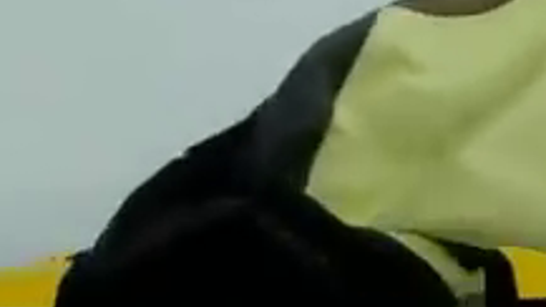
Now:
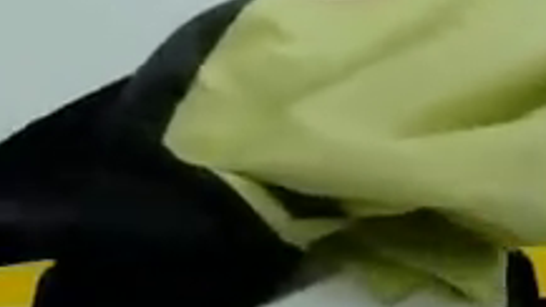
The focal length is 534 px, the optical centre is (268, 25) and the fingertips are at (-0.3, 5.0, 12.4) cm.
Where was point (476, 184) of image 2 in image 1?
out of view
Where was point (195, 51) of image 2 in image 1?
[326, 87]
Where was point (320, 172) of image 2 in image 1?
[498, 225]
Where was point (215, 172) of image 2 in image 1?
[385, 231]
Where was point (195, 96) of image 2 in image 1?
[331, 140]
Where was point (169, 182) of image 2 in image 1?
[331, 242]
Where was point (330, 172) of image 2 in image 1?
[507, 224]
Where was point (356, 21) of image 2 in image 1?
[480, 46]
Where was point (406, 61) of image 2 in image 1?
out of view
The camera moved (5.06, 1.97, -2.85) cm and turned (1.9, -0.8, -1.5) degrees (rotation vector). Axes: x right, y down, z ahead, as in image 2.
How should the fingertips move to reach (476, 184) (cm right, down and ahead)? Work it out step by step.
In image 1: out of view, so can't triangulate
Estimated depth ~ 15.4 cm
Right of the camera ~ 6.6 cm
Down from the camera ~ 5.0 cm
Offset = (right, down, depth) - fingertips = (6.6, 5.0, 15.4) - (-0.3, 5.0, 12.4) = (6.9, 0.0, 3.0) cm
If I closed now, would that point be between the fingertips? no
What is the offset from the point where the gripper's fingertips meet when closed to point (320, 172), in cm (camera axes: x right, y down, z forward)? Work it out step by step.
In image 1: (498, 225)
Lens distortion: too large to triangulate
Estimated depth ~ 16.5 cm
Right of the camera ~ 1.7 cm
Down from the camera ~ 4.7 cm
Offset = (right, down, depth) - fingertips = (1.7, 4.7, 16.5) - (-0.3, 5.0, 12.4) = (2.0, -0.3, 4.1) cm
If I closed now, would that point be between the fingertips? no
